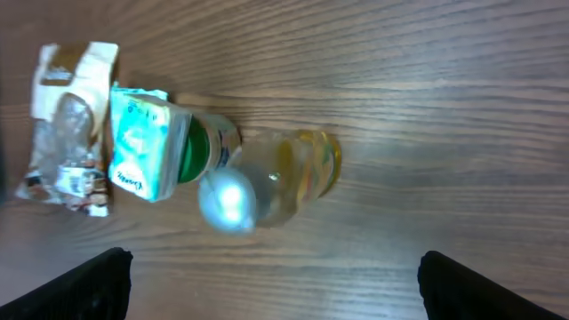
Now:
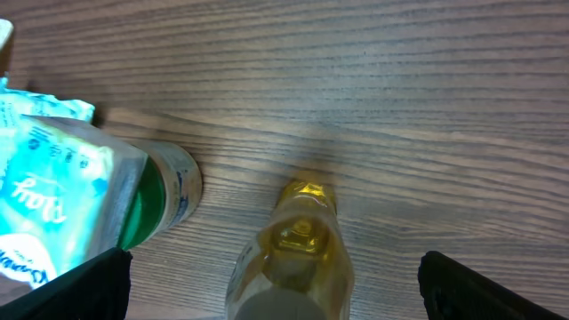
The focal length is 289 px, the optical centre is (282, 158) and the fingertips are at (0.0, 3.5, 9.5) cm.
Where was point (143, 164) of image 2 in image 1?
[190, 119]
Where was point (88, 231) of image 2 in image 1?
[160, 157]
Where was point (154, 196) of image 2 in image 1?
[200, 143]
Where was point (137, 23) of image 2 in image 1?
[190, 31]
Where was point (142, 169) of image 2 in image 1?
[189, 122]
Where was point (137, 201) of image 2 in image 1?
[188, 145]
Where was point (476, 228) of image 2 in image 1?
[465, 162]
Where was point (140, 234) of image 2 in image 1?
[193, 169]
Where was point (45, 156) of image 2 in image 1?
[136, 115]
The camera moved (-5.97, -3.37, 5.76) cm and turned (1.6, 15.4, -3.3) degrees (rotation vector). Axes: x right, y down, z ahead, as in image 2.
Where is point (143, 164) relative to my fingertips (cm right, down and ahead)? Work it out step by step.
Same point in image 1: (190, 119)
Lens distortion: small
Without the rotation = (190, 119) rotated by (-1.6, -15.4, 3.3) degrees = (97, 114)
Shift in y = 114 − 164 = -50 px
Pixels from centre = 114 − 158 = -44 px
Depth = (focal length × move down − pixels from centre × move ahead) / shift = (289 × (-3.37) − (-44) × 5.76) / (-50) = (-973.93 − (-253.44)) / (-50) = -720.49 / (-50) = 14.4 cm
Right of the camera = (x − centre x) × depth / focal length = (143 − 282) × 14.4 / 289 = -6.9 cm
Down from the camera = (y − centre y) × depth / focal length = (164 − 158) × 14.4 / 289 = 0.3 cm
Offset = (right, down, depth) − fingertips = (-6.9, 0.3, 14.4) − (0.0, 3.5, 9.5) = (-6.9, -3.2, 4.9) cm
Is that point where the fingertips would close? no
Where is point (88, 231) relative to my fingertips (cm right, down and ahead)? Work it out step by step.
Same point in image 1: (160, 157)
Lens distortion: small
Without the rotation = (160, 157) rotated by (-1.6, -15.4, 3.3) degrees = (54, 155)
Shift in y = 155 − 231 = -76 px
Pixels from centre = 155 − 158 = -3 px
Depth = (focal length × move down − pixels from centre × move ahead) / shift = (289 × (-3.37) − (-3) × 5.76) / (-76) = (-973.93 − (-17.28)) / (-76) = -956.65 / (-76) = 12.6 cm
Right of the camera = (x − centre x) × depth / focal length = (88 − 282) × 12.6 / 289 = -8.5 cm
Down from the camera = (y − centre y) × depth / focal length = (231 − 158) × 12.6 / 289 = 3.2 cm
Offset = (right, down, depth) − fingertips = (-8.5, 3.2, 12.6) − (0.0, 3.5, 9.5) = (-8.5, -0.3, 3.1) cm
Is that point where the fingertips would close? no
